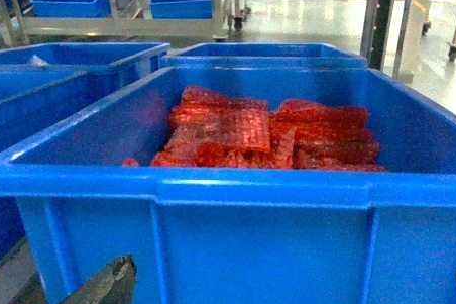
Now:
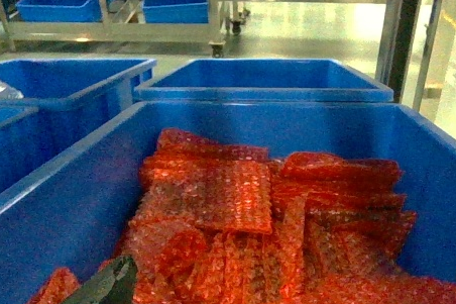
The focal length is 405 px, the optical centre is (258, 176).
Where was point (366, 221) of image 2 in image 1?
[342, 150]
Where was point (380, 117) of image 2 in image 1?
[356, 78]
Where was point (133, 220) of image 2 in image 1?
[168, 144]
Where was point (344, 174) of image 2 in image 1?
[325, 116]
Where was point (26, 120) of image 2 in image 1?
[79, 79]
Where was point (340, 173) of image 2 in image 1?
[322, 115]
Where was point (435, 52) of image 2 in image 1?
[408, 34]
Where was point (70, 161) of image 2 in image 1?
[129, 91]
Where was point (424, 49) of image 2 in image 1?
[400, 32]
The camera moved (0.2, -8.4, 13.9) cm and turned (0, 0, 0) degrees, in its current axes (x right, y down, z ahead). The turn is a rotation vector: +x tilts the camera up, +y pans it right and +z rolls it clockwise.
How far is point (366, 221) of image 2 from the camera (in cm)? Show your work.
Match in image 1: (342, 150)
Lens distortion: small
With the camera's turn undone = (342, 150) rotated by (0, 0, 0) degrees = (342, 150)
Disparity in y = 150 − 221 = -71 px
Pixels from centre = 150 − 176 = -26 px
Depth = (focal length × move down − pixels from centre × move ahead) / disparity = (405 × (-8.4) − (-26) × 13.9) / (-71) = (-3402 − (-361.4)) / (-71) = -3040.6 / (-71) = 42.8 cm
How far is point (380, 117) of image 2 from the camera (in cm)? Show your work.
Match in image 1: (356, 78)
Lens distortion: small
With the camera's turn undone = (356, 78) rotated by (0, 0, 0) degrees = (356, 78)
Disparity in y = 78 − 117 = -39 px
Pixels from centre = 78 − 176 = -98 px
Depth = (focal length × move down − pixels from centre × move ahead) / disparity = (405 × (-8.4) − (-98) × 13.9) / (-39) = (-3402 − (-1362.2)) / (-39) = -2039.8 / (-39) = 52.3 cm
